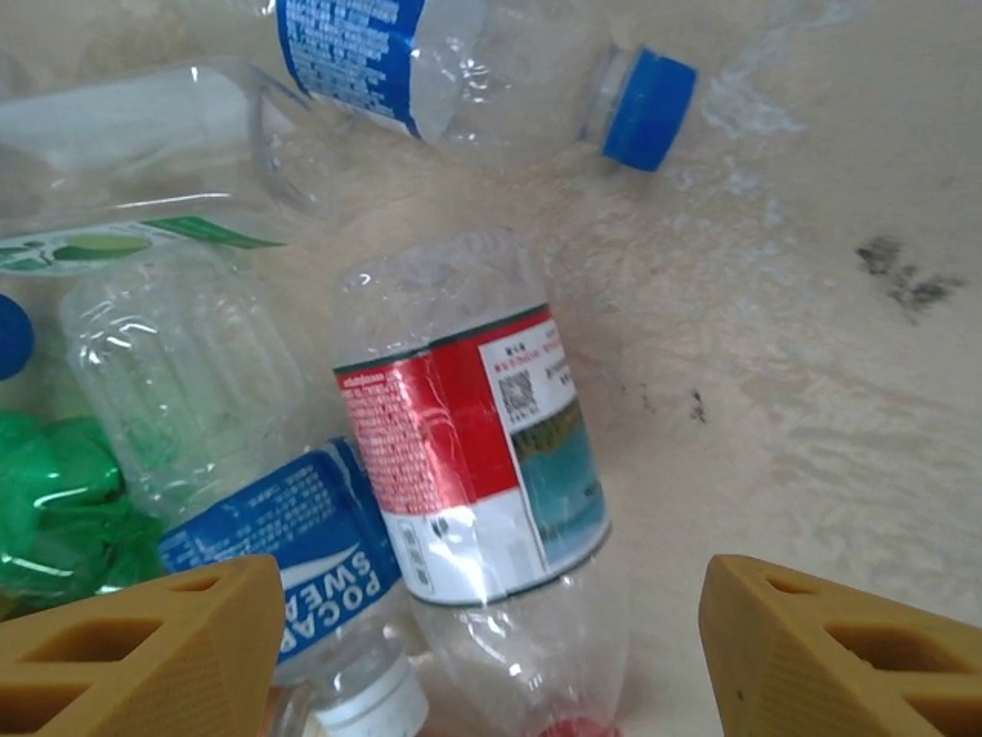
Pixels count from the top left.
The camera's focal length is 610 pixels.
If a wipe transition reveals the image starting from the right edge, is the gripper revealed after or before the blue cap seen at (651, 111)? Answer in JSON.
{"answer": "after"}
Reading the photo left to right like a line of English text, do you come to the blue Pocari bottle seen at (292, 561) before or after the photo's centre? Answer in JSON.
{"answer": "before"}
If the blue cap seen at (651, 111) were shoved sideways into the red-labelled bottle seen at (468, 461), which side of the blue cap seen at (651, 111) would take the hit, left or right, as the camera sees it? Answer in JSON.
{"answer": "left"}
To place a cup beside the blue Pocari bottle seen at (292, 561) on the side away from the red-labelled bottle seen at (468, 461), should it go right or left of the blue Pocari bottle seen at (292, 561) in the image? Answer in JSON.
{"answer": "left"}
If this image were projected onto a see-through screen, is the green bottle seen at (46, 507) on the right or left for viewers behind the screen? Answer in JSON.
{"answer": "right"}
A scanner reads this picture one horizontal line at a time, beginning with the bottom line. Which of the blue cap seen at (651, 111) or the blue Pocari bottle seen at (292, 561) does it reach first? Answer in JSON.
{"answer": "the blue Pocari bottle"}
